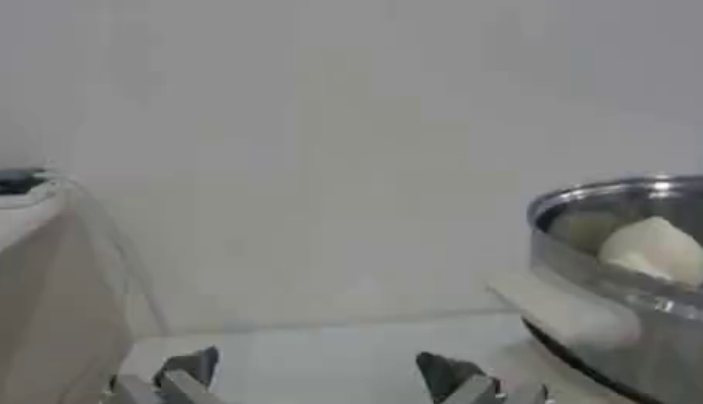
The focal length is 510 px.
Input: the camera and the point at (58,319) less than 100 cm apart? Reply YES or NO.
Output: YES
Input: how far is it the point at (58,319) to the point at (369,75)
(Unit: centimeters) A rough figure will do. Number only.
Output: 51
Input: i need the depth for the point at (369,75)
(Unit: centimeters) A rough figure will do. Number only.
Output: 61
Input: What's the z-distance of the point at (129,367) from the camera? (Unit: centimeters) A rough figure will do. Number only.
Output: 57
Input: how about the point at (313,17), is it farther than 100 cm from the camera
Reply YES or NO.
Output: NO
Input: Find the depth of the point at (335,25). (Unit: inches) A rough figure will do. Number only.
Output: 24
